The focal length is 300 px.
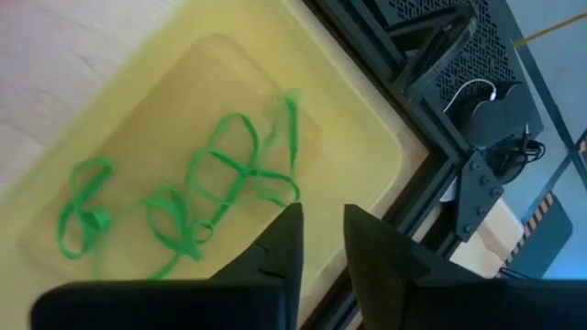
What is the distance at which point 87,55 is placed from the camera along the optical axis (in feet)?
0.499

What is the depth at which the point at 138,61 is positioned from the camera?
0.161 m

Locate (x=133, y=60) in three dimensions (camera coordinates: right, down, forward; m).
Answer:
(-0.087, -0.057, 0.160)

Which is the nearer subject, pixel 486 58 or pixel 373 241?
pixel 373 241

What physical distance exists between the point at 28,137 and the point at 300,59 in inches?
6.13

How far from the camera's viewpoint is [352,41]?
0.193 metres

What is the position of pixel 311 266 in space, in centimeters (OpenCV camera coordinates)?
(1.3, 7.8, 23.4)

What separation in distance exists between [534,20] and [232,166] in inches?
80.24

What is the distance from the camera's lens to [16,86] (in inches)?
5.68

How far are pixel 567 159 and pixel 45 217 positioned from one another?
8.672 ft

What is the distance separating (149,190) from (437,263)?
0.535ft

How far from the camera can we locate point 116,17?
0.502 feet

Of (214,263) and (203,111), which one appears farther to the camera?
(214,263)

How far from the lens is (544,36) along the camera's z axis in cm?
161.1

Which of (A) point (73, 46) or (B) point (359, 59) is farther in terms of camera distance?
(B) point (359, 59)

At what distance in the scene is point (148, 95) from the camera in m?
0.166

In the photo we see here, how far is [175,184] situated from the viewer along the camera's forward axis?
18.2cm
